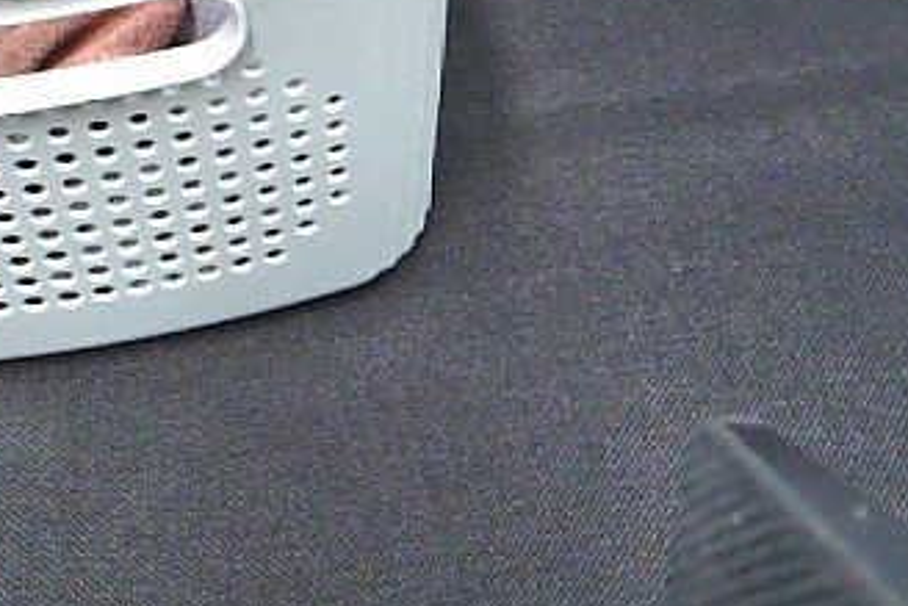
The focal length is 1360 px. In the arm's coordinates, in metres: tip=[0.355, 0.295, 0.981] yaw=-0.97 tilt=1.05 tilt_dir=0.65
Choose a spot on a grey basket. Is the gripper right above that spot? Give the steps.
Grey basket: at (67, 211)
Going straight down, the gripper lands: below the picture
Offset right in the picture ~ -0.074 m
Offset up in the picture ~ 0.171 m
Picture right, in the arm's axes = (cos(yaw), sin(yaw)) = (cos(-0.97), sin(-0.97)) = (0.565, -0.825)
Picture up, in the arm's axes = (-sin(yaw), cos(yaw)) = (0.825, 0.565)
Move = offset right * picture right + offset up * picture up = -0.074 * (0.565, -0.825) + 0.171 * (0.825, 0.565) = (0.099, 0.158) m
Goal = tip + move = (0.355, 0.295) + (0.099, 0.158) = (0.454, 0.453) m
Length of the move = sqrt(0.099**2 + 0.158**2) = 0.186 m
Lined up (within 0.02 m)? 0.186 >= 0.02, so no
